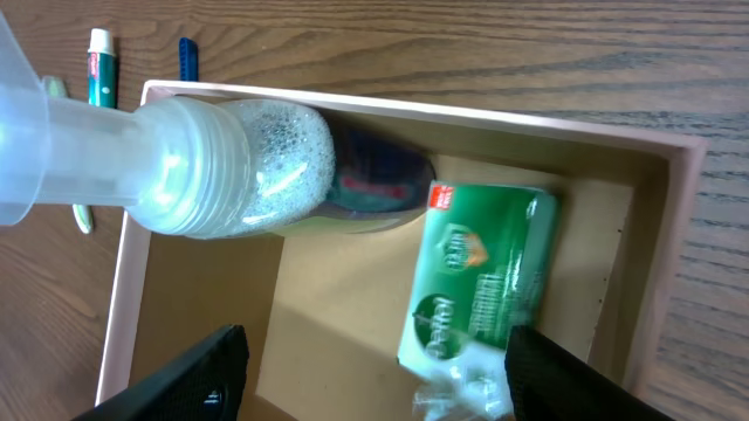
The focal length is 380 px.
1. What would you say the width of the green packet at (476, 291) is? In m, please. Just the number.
0.052
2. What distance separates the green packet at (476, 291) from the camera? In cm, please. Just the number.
15.5
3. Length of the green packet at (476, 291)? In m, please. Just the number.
0.082
